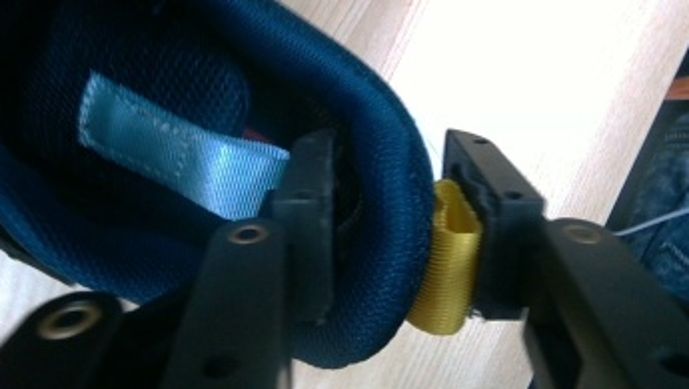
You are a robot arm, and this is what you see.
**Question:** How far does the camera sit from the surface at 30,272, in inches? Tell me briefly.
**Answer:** 6.5 in or so.

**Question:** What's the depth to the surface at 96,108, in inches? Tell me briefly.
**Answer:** The surface at 96,108 sits about 4.5 in away.

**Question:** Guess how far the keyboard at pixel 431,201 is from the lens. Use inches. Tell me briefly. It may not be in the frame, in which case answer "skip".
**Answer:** skip

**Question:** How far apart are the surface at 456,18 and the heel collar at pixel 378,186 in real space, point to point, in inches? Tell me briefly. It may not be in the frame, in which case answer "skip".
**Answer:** Around 4.4 in.

